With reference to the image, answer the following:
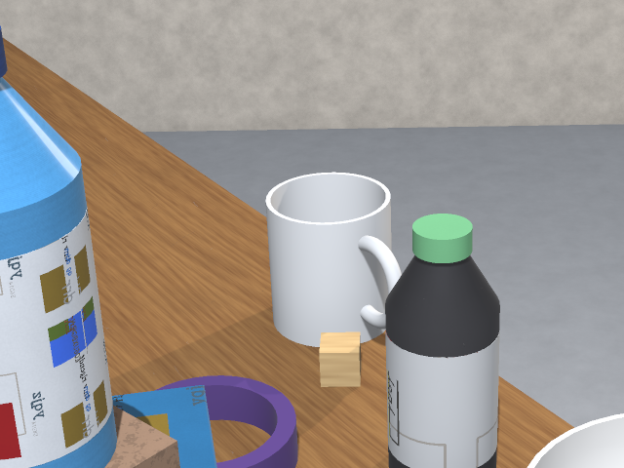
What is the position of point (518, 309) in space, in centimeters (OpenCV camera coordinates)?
(43.0, 15.7, 275.1)

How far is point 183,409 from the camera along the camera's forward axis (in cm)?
58.2

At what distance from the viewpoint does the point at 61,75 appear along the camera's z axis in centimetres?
368.6

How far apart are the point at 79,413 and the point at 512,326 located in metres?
2.319

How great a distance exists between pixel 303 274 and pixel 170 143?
2.878 meters

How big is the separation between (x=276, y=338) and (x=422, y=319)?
0.695 ft

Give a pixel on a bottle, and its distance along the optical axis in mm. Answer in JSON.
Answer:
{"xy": [442, 353], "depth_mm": 658}

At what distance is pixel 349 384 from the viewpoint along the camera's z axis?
0.796m

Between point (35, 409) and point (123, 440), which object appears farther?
point (123, 440)

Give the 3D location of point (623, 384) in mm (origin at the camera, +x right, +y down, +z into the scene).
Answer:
(585, 283, 2481)

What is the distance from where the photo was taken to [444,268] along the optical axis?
2.146 feet

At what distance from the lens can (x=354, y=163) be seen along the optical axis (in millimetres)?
3479

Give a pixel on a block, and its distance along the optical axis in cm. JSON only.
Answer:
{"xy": [340, 360], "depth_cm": 78.8}

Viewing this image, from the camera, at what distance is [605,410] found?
240.6 cm

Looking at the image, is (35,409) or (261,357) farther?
(261,357)

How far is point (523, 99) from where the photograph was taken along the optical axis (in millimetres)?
3631

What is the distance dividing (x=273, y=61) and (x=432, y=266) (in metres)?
3.018

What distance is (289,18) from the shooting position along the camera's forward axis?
11.713ft

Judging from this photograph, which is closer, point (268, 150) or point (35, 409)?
point (35, 409)
